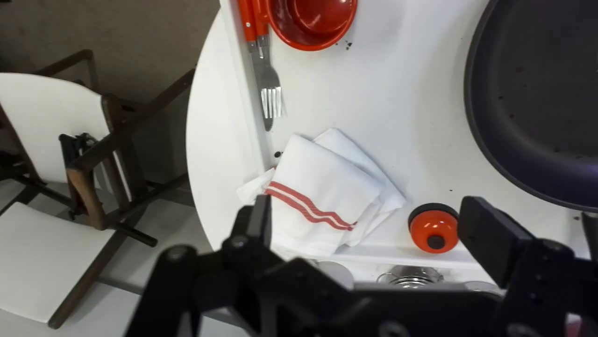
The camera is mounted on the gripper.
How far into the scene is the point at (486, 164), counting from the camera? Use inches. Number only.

17.2

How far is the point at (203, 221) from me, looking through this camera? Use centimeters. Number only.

62.7

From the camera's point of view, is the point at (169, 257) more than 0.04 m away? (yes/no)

yes

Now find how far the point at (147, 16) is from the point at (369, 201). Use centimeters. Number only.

123.6

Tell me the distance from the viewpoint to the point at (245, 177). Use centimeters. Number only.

55.3

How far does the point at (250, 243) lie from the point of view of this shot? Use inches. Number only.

4.5

